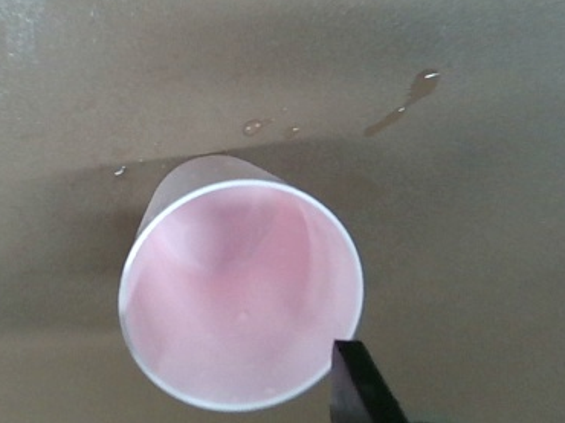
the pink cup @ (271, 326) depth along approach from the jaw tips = 5.9 cm
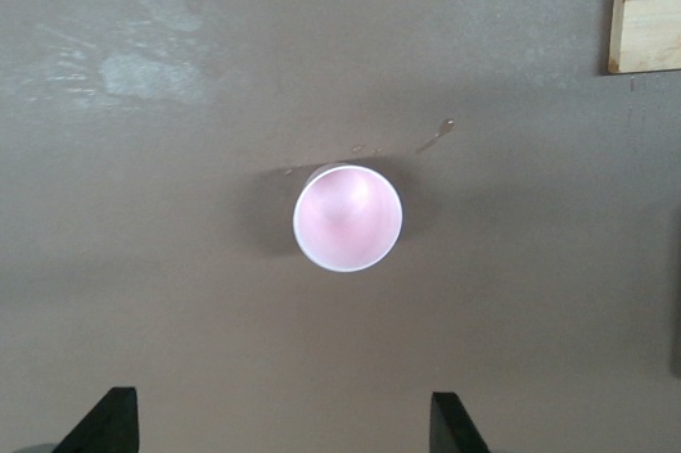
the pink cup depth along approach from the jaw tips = 27.6 cm
